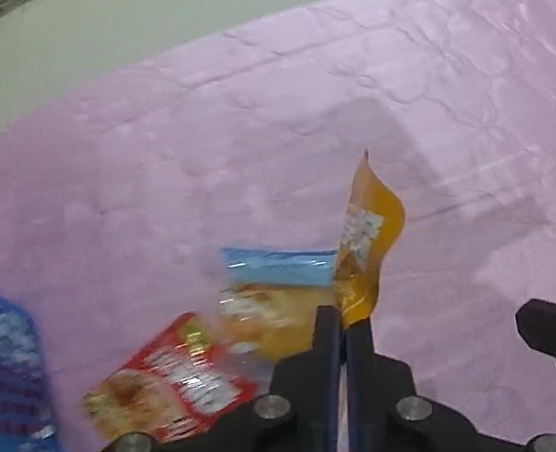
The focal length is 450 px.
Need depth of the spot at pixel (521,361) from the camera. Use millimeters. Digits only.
206
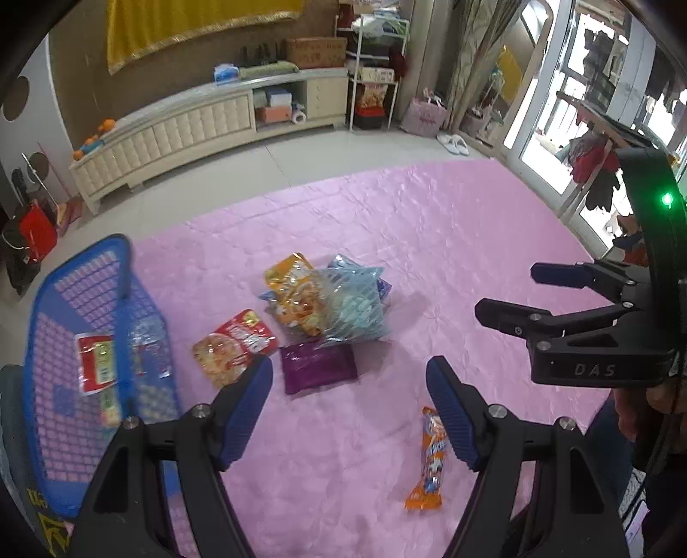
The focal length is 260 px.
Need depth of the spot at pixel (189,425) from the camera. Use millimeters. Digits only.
64
